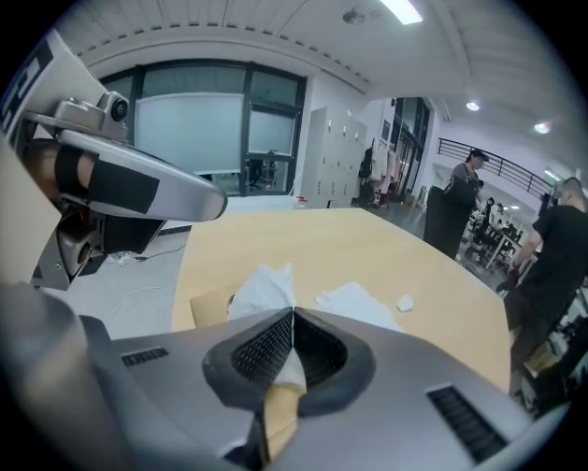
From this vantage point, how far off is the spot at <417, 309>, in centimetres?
23.8 centimetres
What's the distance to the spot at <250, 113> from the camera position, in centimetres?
168.0 centimetres
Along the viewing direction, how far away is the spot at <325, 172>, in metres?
1.932 metres
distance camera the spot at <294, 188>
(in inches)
98.3 inches
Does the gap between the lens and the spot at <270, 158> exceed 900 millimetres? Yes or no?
yes
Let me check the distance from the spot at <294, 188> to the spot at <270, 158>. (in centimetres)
67.0 centimetres
